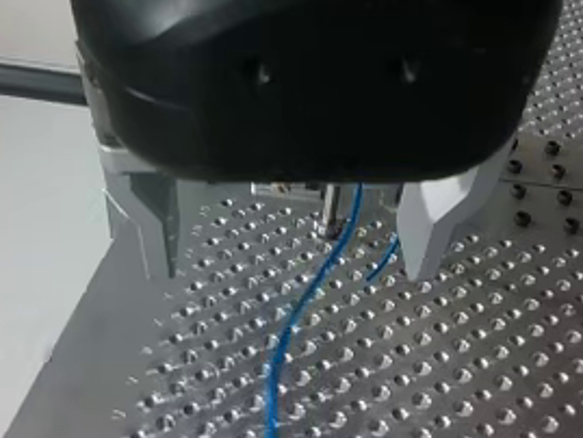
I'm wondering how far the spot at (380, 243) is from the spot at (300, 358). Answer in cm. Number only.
10.8
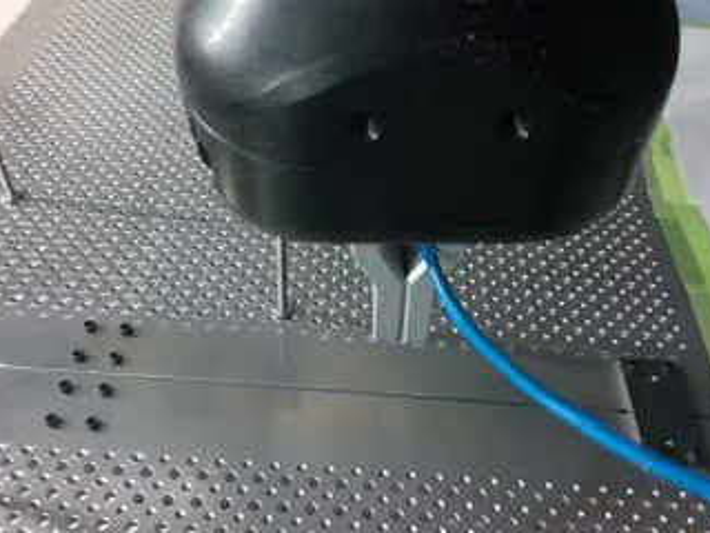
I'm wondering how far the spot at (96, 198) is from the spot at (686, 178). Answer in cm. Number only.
63.7
